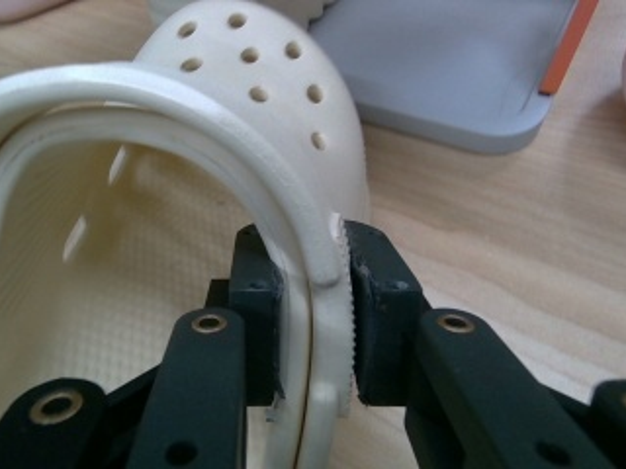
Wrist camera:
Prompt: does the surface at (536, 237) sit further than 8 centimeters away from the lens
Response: yes

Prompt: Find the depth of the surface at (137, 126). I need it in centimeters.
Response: 7.8 centimeters

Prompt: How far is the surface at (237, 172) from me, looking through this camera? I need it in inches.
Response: 3.1 inches

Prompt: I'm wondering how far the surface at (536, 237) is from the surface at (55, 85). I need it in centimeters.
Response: 17.7 centimeters

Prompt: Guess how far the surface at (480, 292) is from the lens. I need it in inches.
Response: 6.8 inches

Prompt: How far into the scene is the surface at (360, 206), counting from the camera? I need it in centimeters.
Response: 15.7 centimeters

